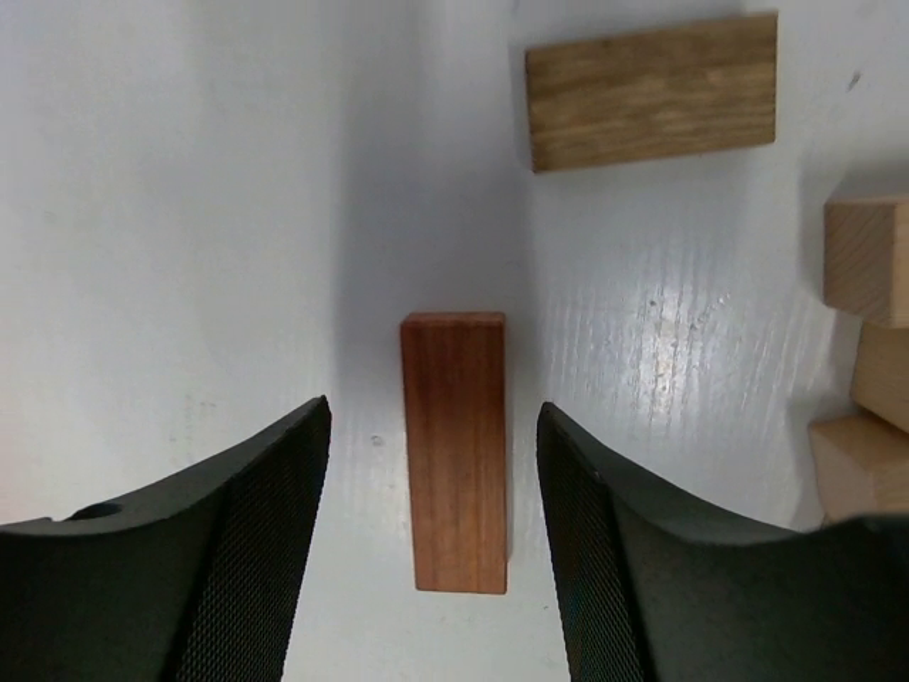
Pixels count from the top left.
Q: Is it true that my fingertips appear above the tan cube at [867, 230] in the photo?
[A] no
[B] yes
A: A
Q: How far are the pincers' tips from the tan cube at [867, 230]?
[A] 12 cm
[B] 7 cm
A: A
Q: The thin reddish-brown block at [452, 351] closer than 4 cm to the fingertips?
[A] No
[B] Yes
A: B
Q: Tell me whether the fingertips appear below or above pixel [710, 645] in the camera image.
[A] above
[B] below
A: A
